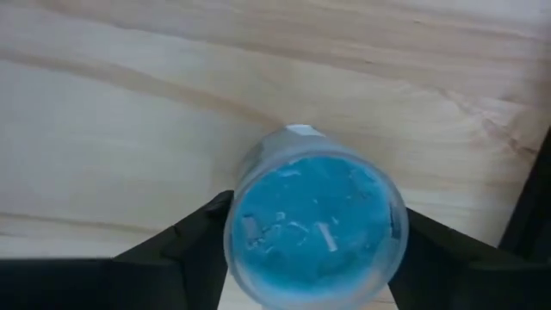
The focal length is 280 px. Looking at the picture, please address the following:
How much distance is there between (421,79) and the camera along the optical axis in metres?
0.112

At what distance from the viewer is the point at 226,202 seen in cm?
9.3

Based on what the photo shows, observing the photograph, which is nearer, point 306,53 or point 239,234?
point 239,234

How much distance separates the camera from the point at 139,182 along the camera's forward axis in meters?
0.115

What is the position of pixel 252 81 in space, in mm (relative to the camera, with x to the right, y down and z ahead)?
(-9, -28, 108)

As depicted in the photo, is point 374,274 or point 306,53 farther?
point 306,53

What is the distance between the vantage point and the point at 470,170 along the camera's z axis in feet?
0.409

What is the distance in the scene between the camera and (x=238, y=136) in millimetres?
113

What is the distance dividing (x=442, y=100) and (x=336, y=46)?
0.050m

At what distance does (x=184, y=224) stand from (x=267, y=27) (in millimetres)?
74

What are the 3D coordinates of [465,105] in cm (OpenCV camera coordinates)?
(7.9, -2.1, 11.6)

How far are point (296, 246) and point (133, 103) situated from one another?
8.0cm

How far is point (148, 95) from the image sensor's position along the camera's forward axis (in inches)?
4.18

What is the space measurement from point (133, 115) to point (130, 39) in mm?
28

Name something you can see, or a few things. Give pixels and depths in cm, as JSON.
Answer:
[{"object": "small blue round light", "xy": [314, 219], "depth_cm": 7.8}]

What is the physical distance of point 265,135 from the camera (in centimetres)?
11.4

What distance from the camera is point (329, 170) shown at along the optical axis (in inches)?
2.97
